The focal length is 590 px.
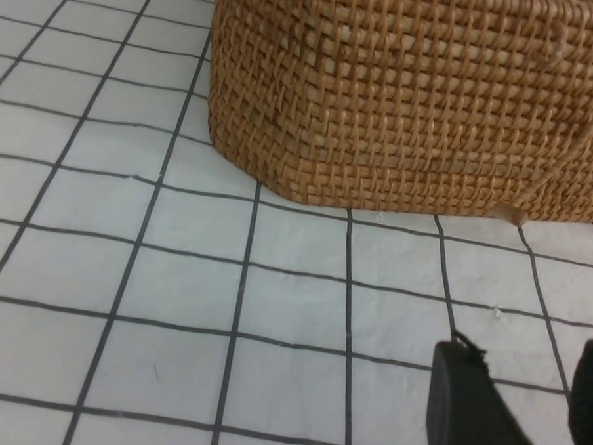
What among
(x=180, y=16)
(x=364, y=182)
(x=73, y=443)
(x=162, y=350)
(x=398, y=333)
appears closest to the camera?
(x=73, y=443)

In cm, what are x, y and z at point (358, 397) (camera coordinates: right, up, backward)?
(2.4, -6.8, -22.8)

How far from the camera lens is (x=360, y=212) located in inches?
11.97

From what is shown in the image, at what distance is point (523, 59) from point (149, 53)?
0.217 m

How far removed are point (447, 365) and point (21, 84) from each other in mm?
292

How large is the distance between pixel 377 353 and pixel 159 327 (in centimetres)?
8.9

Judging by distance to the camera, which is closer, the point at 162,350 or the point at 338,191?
the point at 162,350

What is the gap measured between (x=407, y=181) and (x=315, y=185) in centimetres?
4.6

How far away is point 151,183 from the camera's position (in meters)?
0.287

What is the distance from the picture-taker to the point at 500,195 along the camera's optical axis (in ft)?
1.020

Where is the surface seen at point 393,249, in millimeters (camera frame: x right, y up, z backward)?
(48, -13, -291)

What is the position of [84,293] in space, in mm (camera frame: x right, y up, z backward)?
(-84, -28, -236)

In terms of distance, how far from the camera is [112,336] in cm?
22.5

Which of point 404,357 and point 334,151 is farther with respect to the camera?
point 334,151

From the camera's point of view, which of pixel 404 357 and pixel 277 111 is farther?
pixel 277 111

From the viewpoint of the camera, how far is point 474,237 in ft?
1.015

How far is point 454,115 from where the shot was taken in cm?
27.1

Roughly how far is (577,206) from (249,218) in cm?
18.2

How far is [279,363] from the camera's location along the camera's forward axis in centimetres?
23.2

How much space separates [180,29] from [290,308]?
0.732 ft

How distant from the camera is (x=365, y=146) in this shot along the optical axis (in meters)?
0.277

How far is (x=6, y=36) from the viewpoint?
0.344 meters

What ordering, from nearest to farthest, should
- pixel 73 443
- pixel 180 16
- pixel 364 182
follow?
pixel 73 443 → pixel 364 182 → pixel 180 16
